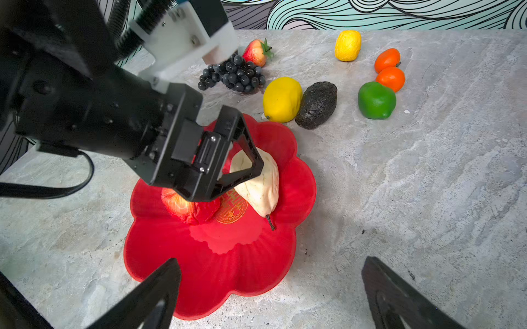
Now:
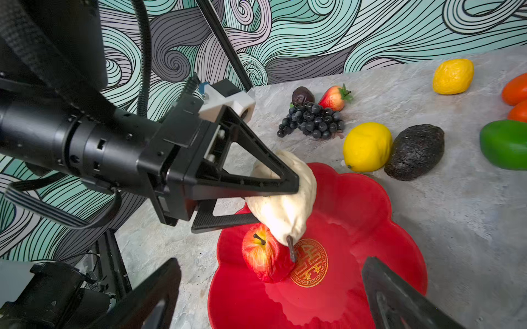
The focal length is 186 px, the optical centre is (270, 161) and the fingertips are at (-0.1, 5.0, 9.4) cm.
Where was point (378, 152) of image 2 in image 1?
[291, 104]
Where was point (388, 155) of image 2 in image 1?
[299, 107]
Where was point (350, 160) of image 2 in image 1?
[268, 111]
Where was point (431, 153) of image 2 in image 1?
[327, 105]
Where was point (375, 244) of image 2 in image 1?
[284, 177]
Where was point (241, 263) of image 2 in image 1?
[160, 214]
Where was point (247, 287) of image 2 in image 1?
[170, 234]
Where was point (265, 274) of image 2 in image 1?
[189, 216]
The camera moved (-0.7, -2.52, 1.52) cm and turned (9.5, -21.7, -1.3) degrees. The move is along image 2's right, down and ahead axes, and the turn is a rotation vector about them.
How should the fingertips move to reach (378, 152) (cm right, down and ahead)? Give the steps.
Match in image 1: (291, 104)
Lens distortion: small, but non-square pixels can throw off triangulation
Estimated depth: about 27.3 cm
Right of the camera = (x - centre x) * depth / focal length = (378 - 270) * 27.3 / 186 = 15.9 cm
Down from the camera = (y - centre y) * depth / focal length = (152 - 161) * 27.3 / 186 = -1.3 cm
Offset = (right, down, depth) - fingertips = (15.9, -1.3, 27.3) - (-0.1, 5.0, 9.4) = (16.0, -6.3, 17.9) cm
Between the fingers? no
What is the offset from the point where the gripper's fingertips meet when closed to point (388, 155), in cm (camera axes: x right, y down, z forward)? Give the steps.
Match in image 1: (299, 107)
Lens distortion: small, but non-square pixels can throw off triangulation
Estimated depth: about 28.2 cm
Right of the camera = (x - centre x) * depth / focal length = (388 - 270) * 28.2 / 186 = 17.9 cm
Down from the camera = (y - centre y) * depth / focal length = (155 - 161) * 28.2 / 186 = -0.9 cm
Offset = (right, down, depth) - fingertips = (17.9, -0.9, 28.2) - (-0.1, 5.0, 9.4) = (18.0, -5.9, 18.8) cm
Between the fingers? no
